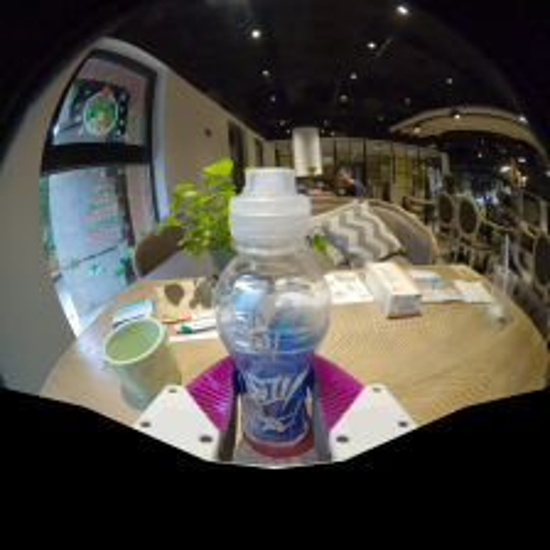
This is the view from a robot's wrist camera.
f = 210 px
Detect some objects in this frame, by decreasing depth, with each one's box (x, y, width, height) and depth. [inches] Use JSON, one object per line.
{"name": "white lamp shade", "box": [292, 128, 30, 49], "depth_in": 175.9}
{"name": "wooden chair", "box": [437, 192, 22, 66], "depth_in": 95.3}
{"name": "wooden chair", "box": [133, 226, 51, 51], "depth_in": 48.2}
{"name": "gray zigzag pillow", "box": [322, 204, 83, 64], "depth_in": 46.3}
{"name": "brown paper bag", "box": [155, 277, 59, 45], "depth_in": 18.0}
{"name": "blue white packet", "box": [408, 270, 36, 20], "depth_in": 17.5}
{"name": "green potted plant", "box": [155, 157, 172, 116], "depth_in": 16.2}
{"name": "blue white packet", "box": [113, 297, 42, 32], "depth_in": 15.2}
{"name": "white orange box", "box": [366, 263, 56, 56], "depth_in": 13.5}
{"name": "light green cup", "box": [103, 317, 79, 83], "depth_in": 10.5}

